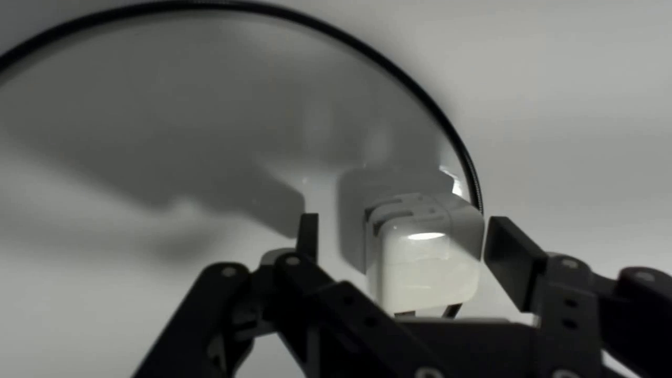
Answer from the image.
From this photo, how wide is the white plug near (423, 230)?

It's about 5cm across.

